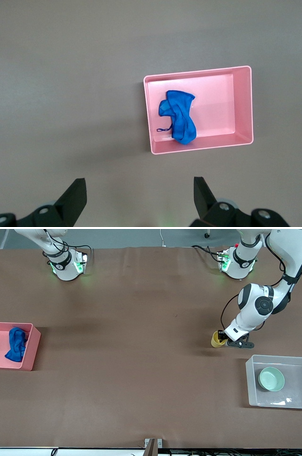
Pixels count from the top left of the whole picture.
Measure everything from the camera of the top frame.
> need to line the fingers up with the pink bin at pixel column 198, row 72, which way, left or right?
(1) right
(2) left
(1) right
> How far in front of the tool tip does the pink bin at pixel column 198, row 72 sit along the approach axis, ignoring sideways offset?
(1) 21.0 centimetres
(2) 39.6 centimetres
(2) 39.6 centimetres
